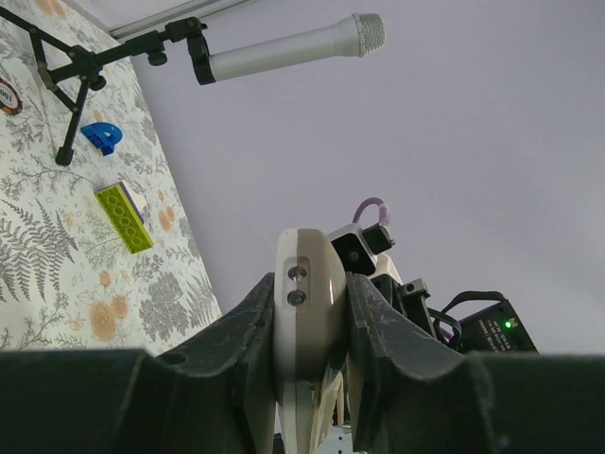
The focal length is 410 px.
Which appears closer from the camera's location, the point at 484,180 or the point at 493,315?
the point at 493,315

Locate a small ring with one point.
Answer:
(4, 92)

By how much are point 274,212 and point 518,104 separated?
0.535 metres

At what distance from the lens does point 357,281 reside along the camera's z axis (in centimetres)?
13.2

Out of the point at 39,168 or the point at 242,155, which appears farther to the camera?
the point at 242,155

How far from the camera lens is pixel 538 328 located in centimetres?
81.1

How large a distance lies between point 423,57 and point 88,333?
2.438 feet

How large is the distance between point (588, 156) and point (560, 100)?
0.125 m

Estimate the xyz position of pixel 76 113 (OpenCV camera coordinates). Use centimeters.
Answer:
(-26.7, -13.4, 49.4)

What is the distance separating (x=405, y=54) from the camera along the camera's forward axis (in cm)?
80.2

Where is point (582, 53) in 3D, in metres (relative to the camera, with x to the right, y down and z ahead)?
(0.550, -0.341, 0.764)

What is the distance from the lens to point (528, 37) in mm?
773

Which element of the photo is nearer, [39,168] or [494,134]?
[39,168]

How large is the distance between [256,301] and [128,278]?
492 millimetres

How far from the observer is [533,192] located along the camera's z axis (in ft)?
2.596

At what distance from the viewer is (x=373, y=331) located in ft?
0.297

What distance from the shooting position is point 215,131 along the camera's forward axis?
0.848 metres

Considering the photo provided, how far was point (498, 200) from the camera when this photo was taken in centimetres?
80.0
